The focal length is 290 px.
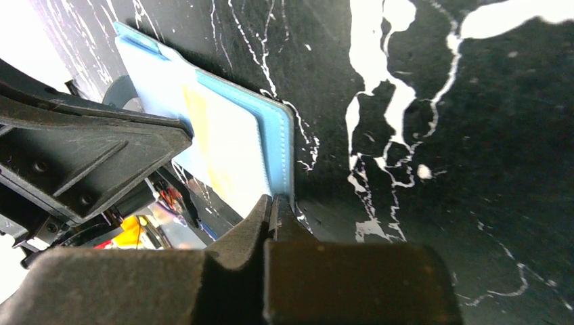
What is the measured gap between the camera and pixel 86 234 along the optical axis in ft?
1.035

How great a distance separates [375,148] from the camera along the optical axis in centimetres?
9.3

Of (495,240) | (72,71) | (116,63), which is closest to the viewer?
(495,240)

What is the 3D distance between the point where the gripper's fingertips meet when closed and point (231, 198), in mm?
48

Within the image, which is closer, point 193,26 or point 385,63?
point 385,63

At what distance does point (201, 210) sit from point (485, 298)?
0.287m

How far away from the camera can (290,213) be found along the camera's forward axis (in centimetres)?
11.1

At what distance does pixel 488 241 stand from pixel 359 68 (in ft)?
0.197

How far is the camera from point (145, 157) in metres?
0.181

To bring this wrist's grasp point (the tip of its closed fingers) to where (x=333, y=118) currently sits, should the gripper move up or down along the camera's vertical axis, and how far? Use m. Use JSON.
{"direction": "up", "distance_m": 0.034}

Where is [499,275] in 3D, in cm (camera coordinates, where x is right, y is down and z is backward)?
(6.1, 3.2, -8.3)

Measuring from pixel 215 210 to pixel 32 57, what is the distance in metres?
0.468

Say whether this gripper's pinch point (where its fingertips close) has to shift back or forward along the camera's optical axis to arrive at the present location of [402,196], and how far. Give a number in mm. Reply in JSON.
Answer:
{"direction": "back", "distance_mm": 54}

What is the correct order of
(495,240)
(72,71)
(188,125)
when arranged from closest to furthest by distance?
(495,240)
(188,125)
(72,71)

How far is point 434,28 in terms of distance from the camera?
0.063m

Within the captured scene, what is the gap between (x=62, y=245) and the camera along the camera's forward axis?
0.301 metres

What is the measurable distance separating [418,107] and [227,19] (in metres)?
0.079

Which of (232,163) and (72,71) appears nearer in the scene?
(232,163)

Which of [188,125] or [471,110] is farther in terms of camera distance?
[188,125]

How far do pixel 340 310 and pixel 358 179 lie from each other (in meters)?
0.080

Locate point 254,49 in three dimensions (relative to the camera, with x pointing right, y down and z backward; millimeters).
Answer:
(-12, -44, -110)

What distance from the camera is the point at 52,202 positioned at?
0.544ft

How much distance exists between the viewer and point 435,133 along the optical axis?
0.075 m

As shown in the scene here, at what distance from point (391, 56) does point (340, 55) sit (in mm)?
16

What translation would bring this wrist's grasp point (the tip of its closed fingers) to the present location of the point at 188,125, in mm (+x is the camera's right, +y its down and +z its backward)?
(-53, -42, -31)

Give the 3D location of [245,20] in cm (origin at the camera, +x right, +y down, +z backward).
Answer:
(-1.5, -5.2, -10.5)

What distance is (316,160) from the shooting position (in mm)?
119
